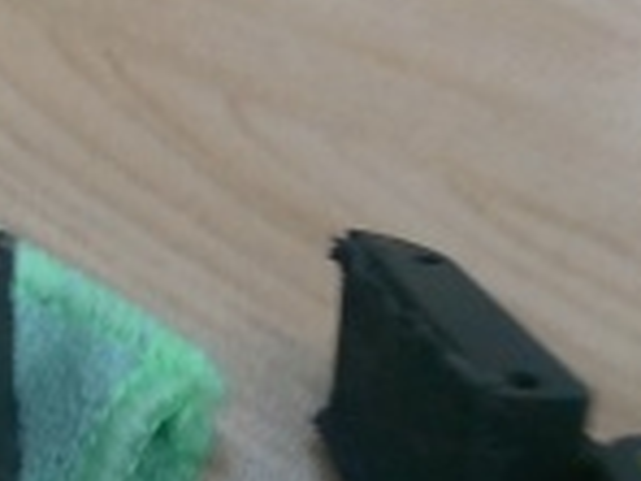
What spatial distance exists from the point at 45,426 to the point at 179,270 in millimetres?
38

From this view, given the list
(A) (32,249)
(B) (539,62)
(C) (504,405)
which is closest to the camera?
(C) (504,405)

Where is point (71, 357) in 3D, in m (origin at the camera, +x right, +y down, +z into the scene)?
(-0.026, 0.012, 0.094)

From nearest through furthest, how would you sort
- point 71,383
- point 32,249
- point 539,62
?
point 71,383 < point 32,249 < point 539,62

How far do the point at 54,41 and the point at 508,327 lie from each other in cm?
9.4

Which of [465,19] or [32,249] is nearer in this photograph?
[32,249]

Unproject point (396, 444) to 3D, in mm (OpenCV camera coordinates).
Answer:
(6, 18, 84)

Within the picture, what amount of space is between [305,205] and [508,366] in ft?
0.20

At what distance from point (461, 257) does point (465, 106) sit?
0.03m

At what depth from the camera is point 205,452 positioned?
4.03 inches

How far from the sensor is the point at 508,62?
15.0 centimetres

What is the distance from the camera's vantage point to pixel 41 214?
0.13 m

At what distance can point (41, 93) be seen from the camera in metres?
0.14

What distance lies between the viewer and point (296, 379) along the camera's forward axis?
117 millimetres

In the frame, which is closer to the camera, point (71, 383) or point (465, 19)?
point (71, 383)

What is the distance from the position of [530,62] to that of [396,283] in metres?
0.07

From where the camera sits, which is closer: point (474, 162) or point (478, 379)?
point (478, 379)

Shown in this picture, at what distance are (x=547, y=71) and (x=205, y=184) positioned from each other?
54mm

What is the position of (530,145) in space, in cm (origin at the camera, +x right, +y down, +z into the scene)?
(2.8, -1.3, 14.1)

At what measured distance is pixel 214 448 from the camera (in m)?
0.10

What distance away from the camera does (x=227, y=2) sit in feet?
0.50

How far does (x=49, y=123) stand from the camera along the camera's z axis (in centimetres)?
13.6

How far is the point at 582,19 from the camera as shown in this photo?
15.6cm
